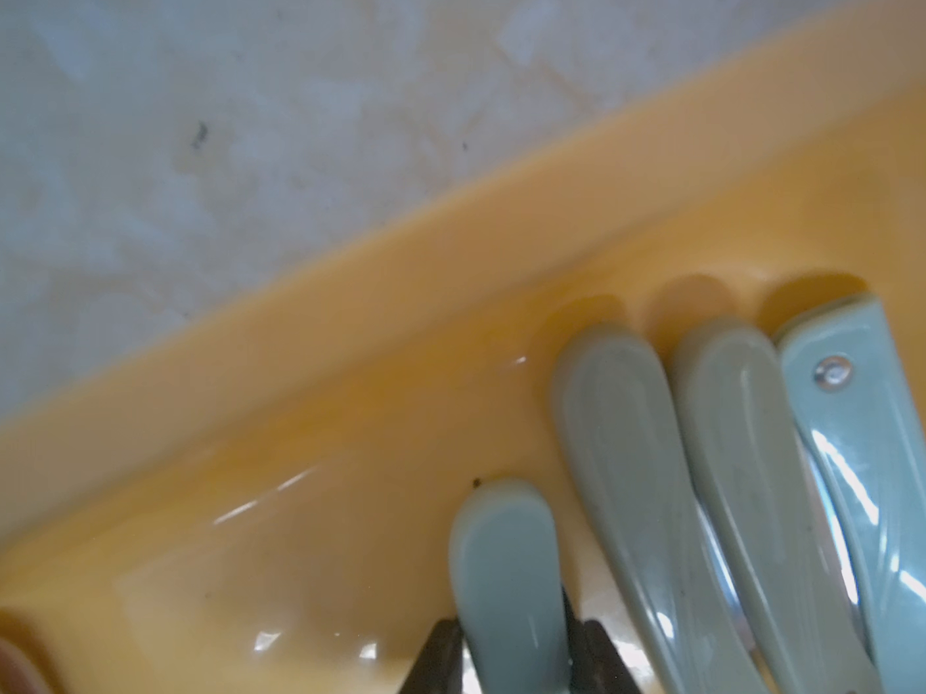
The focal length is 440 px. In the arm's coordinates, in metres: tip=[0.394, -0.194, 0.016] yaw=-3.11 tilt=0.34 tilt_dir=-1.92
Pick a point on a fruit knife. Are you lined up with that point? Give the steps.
Fruit knife: at (503, 553)
Where the gripper would land: (500, 626)
Gap right in the picture ~ 0.000 m
Gap up in the picture ~ 0.021 m
Picture right, in the arm's axes = (cos(yaw), sin(yaw)) = (cos(-3.11), sin(-3.11)) = (-1.000, -0.032)
Picture up, in the arm's axes = (-sin(yaw), cos(yaw)) = (0.032, -1.000)
Move = gap right * picture right + gap up * picture up = 0.000 * (-1.000, -0.032) + 0.021 * (0.032, -1.000) = (0.001, -0.021) m
Target = tip + move = (0.394, -0.194) + (0.001, -0.021) = (0.395, -0.215) m
Length of the move = sqrt(0.001**2 + (-0.021)**2) = 0.021 m
Lined up (within 0.02 m)? 0.021 >= 0.02, so no
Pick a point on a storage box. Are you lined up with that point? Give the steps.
Storage box: at (335, 375)
Where the gripper would land: (500, 626)
Gap right in the picture ~ -0.030 m
Gap up in the picture ~ 0.051 m
Picture right, in the arm's axes = (cos(yaw), sin(yaw)) = (cos(-3.11), sin(-3.11)) = (-1.000, -0.032)
Picture up, in the arm's axes = (-sin(yaw), cos(yaw)) = (0.032, -1.000)
Move = gap right * picture right + gap up * picture up = -0.030 * (-1.000, -0.032) + 0.051 * (0.032, -1.000) = (0.032, -0.050) m
Target = tip + move = (0.394, -0.194) + (0.032, -0.050) = (0.426, -0.244) m
Length of the move = sqrt(0.032**2 + (-0.050)**2) = 0.059 m
Lined up (within 0.02 m)? 0.059 >= 0.02, so no
